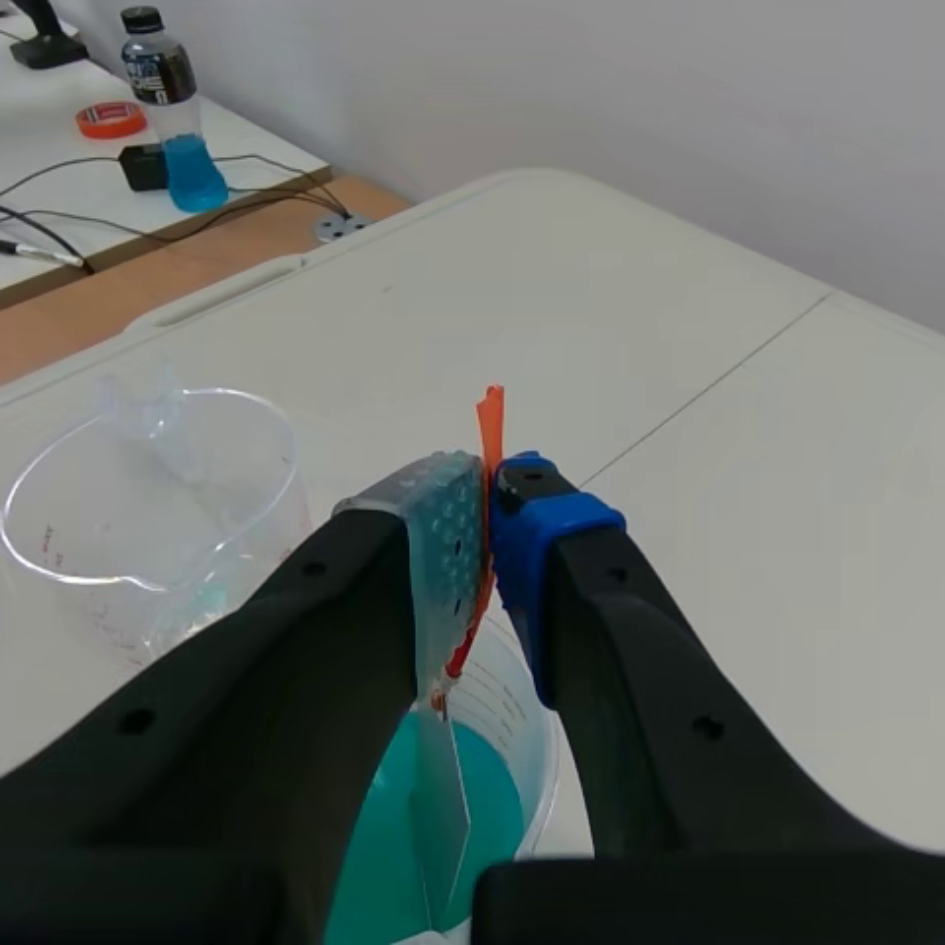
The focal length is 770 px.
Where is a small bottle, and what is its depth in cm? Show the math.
Position in the image: (160, 69)
Endpoints: (148, 116), (198, 99)
Span in the image = √((198 − 148)² + (116 − 99)²) = 53 px
Real span ≈ 6.2 cm
Distance from the camera = focal length × real span / span in the image = 770 × 6.2 / 53 = 90.1 cm
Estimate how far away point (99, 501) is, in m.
0.285
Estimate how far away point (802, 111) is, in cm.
59.2
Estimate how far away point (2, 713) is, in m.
0.299
